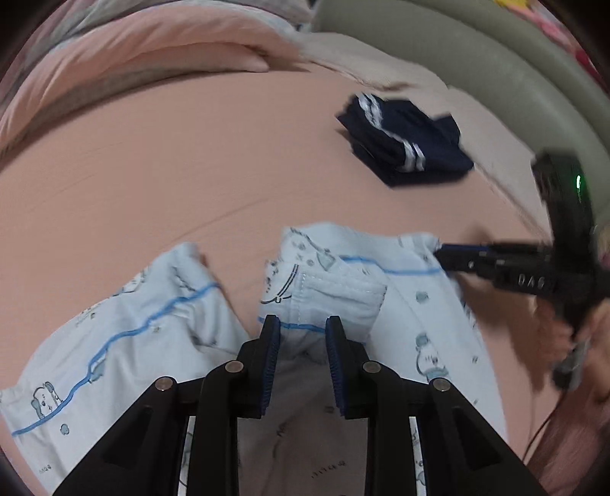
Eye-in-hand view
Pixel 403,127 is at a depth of 24cm.
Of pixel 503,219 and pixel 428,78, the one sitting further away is pixel 428,78.
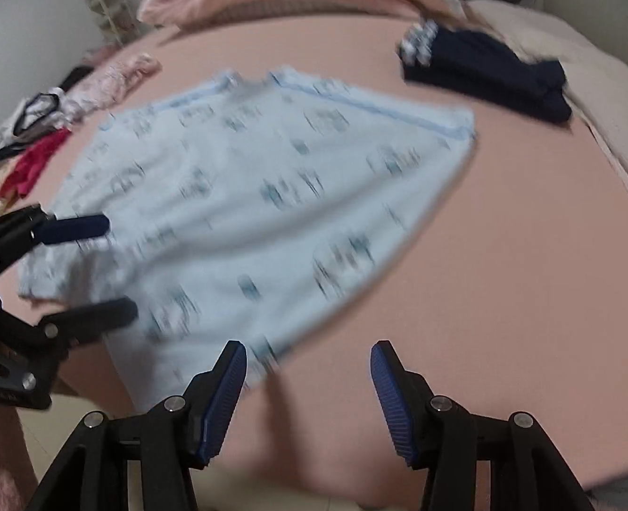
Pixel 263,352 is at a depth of 15cm.
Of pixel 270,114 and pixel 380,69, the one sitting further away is pixel 380,69.
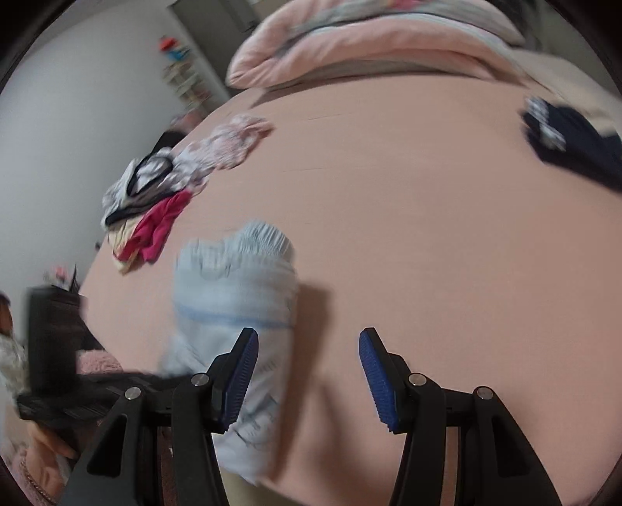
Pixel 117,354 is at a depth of 31cm.
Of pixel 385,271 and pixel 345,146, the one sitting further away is pixel 345,146.
